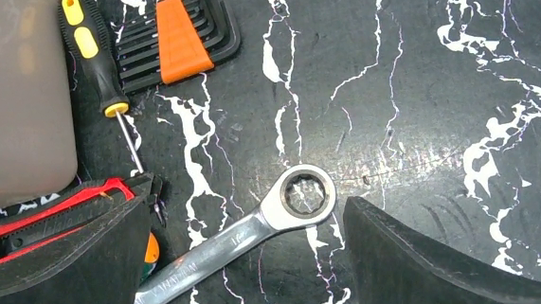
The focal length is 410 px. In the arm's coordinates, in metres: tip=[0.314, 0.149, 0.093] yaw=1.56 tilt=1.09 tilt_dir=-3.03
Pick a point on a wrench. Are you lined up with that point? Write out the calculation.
Wrench: pixel (274, 218)
Going straight down, the gripper lands at: (276, 216)
Error right in the picture: about -0.002 m
Error up in the picture: about -0.001 m
Picture right, in the arm's axes = (cos(yaw), sin(yaw)) = (cos(1.56), sin(1.56)) = (0.011, 1.000)
Picture up, in the arm's axes = (-sin(yaw), cos(yaw)) = (-1.000, 0.011)
Move = error right * picture right + error up * picture up = -0.002 * (0.011, 1.000) + (-0.001) * (-1.000, 0.011) = (0.001, -0.002) m
Target = tip + move = (0.314, 0.149) + (0.001, -0.002) = (0.315, 0.147) m
Length of the move = sqrt(0.001^2 + (-0.002)^2) = 0.002 m
Lined up (within 0.02 m)? 0.002 < 0.02, so yes
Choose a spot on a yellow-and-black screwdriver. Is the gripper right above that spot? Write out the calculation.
Yellow-and-black screwdriver: pixel (83, 30)
Going straight down, the gripper lands at: (276, 216)
Error right in the picture: about -0.111 m
Error up in the picture: about 0.110 m
Picture right, in the arm's axes = (cos(yaw), sin(yaw)) = (cos(1.56), sin(1.56)) = (0.011, 1.000)
Picture up, in the arm's axes = (-sin(yaw), cos(yaw)) = (-1.000, 0.011)
Move = error right * picture right + error up * picture up = -0.111 * (0.011, 1.000) + 0.110 * (-1.000, 0.011) = (-0.111, -0.110) m
Target = tip + move = (0.314, 0.149) + (-0.111, -0.110) = (0.203, 0.039) m
Length of the move = sqrt((-0.111)^2 + (-0.110)^2) = 0.156 m
Lined up (within 0.02 m)? 0.156 >= 0.02, so no
